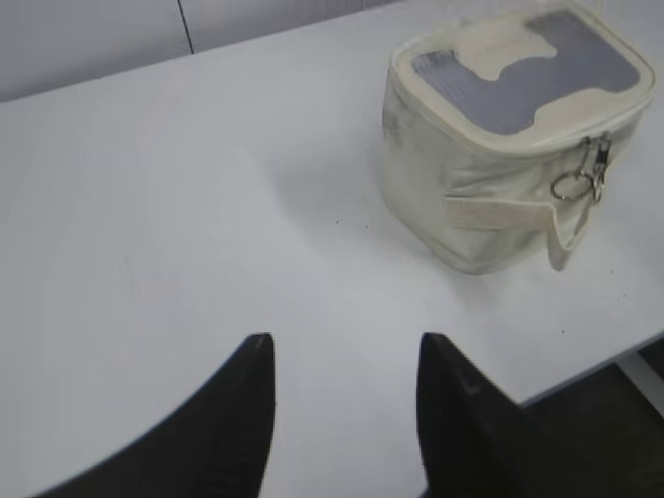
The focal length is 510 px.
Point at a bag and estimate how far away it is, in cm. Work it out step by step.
Pixel: (488, 198)
Endpoints: (387, 69), (606, 180)
Size in pixels = √((606 − 387)² + (180 − 69)²) = 246 px
Actual size ≈ 18.6 cm
Depth = focal length × actual size / size in pixels = 510 × 18.6 / 246 = 38.6 cm
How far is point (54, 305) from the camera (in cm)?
43.1
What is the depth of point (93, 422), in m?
0.363
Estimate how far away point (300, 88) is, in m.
0.633
